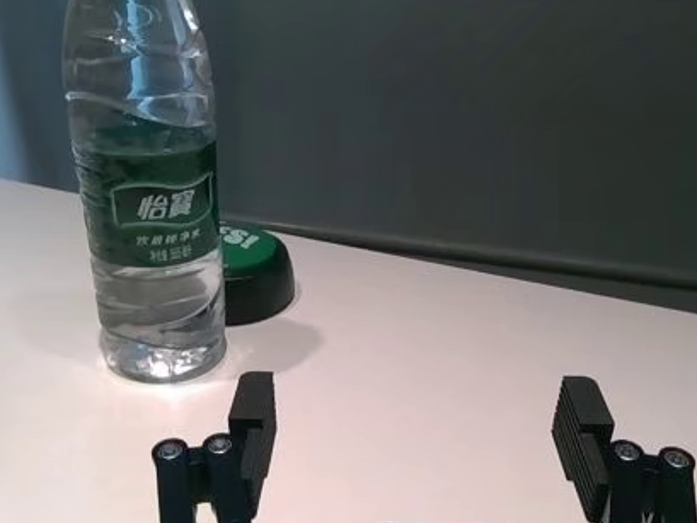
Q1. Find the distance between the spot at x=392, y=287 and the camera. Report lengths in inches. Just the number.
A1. 17.3

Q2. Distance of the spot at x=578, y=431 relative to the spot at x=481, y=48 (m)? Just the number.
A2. 0.604

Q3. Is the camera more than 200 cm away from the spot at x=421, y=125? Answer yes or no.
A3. No

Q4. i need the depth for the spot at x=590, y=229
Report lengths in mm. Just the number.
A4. 765

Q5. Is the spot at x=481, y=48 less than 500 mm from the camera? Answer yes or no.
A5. No

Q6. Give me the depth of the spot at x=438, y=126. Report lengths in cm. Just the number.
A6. 74.0

